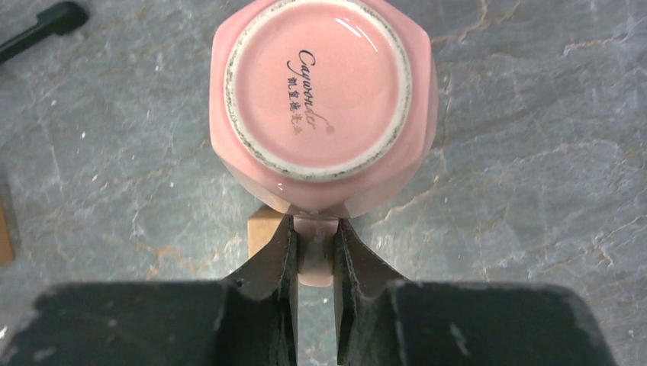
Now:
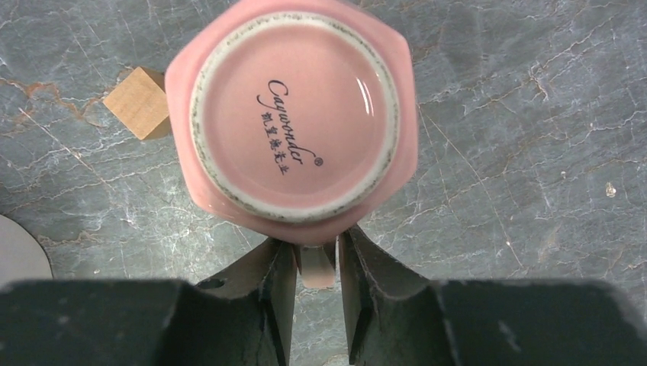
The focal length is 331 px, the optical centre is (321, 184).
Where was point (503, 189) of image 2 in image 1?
hidden
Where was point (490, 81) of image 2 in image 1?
[554, 248]
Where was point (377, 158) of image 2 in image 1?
moved
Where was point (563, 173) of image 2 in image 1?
[632, 332]
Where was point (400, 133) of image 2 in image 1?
moved
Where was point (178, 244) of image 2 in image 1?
out of view
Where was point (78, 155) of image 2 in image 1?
hidden
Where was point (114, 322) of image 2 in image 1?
on the gripper
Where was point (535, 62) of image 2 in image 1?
[599, 232]
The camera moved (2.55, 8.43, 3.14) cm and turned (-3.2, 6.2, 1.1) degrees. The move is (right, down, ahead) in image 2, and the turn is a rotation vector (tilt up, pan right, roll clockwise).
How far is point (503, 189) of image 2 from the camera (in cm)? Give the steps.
Match in image 1: hidden, so can't triangulate
Estimated depth ≈ 20.0 cm
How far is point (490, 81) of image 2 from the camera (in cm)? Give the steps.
Match in image 1: (554, 248)
Lens distortion: small
Without the rotation = (554, 248) rotated by (3.2, -6.2, -1.1) degrees = (503, 222)
Shift in y = 222 − 81 = 141 px
Pixels from centre = 222 − 184 = 38 px
Depth = (focal length × move down − pixels from centre × move ahead) / shift = (331 × 8.43 − 38 × 3.14) / 141 = (2790.33 − 119.32) / 141 = 2671.01 / 141 = 18.9 cm
